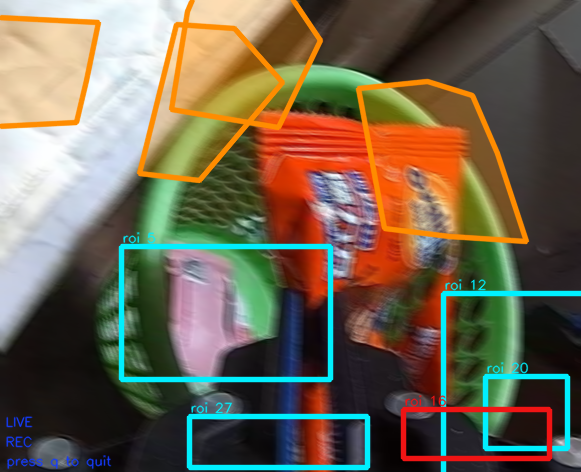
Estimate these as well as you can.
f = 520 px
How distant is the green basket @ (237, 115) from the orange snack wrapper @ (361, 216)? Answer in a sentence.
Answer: The real-world distance between the orange snack wrapper @ (361, 216) and the green basket @ (237, 115) is approximately 15.5 centimetres.
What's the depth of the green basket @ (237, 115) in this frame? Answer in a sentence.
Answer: The range from the camera to the green basket @ (237, 115) is 26.4 centimetres.
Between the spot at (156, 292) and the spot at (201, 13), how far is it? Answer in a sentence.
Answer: distance from the spot at (201, 13) to the spot at (156, 292) is roughly 11.4 centimetres
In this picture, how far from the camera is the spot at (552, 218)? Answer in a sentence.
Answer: The camera's distance to the spot at (552, 218) comes out to 73.9 centimetres.
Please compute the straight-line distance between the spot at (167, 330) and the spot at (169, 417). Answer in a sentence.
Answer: The real-world distance between the spot at (167, 330) and the spot at (169, 417) is approximately 13.1 centimetres.
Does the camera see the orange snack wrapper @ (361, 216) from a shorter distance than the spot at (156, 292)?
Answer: yes
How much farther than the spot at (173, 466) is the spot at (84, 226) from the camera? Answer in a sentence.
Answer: The spot at (84, 226) sits deeper in the scene than the spot at (173, 466), by 9.7 centimetres.
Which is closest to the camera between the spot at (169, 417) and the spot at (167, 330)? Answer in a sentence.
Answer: Of the spot at (169, 417) and the spot at (167, 330), the lower depth value goes to the spot at (169, 417).
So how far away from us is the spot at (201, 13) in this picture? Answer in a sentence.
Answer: Measured from the camera, the spot at (201, 13) is 19.6 centimetres away.
